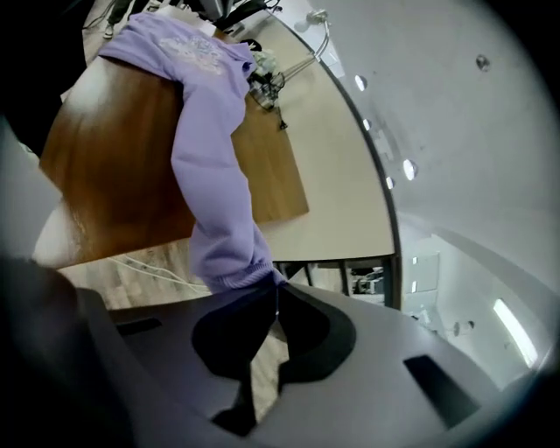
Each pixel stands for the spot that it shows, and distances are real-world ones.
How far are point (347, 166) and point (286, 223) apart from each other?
11.95 inches

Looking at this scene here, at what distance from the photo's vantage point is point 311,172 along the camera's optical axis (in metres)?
0.444

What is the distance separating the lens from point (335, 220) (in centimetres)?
41.9

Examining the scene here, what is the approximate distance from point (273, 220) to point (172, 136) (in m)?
0.254

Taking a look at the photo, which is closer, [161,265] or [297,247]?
[297,247]

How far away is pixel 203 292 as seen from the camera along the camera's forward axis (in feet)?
2.467

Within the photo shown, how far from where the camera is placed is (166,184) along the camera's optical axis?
143 millimetres

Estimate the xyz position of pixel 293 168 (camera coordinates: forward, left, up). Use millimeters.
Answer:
(442, -50, 175)

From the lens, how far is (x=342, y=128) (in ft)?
1.183

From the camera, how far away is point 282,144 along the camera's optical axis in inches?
16.48

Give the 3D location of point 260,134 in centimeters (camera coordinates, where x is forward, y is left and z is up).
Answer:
(33.5, 5.3, 23.8)

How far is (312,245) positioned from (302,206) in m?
0.156

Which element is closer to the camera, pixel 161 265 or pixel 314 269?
pixel 161 265

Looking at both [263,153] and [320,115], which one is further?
[320,115]

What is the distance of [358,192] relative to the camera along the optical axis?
1.205 ft

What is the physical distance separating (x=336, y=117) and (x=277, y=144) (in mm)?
226

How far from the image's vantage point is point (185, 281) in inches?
27.10

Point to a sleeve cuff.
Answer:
[232,271]
